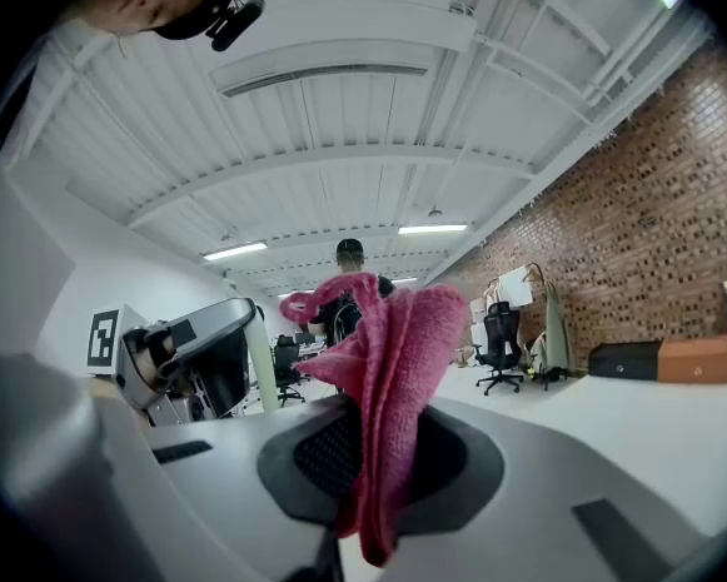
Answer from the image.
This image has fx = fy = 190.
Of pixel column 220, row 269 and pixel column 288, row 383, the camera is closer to pixel column 288, row 383.
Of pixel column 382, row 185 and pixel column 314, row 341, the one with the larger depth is pixel column 314, row 341.
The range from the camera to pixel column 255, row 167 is 1.70 m.
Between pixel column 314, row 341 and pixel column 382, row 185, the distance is 4.59 m.
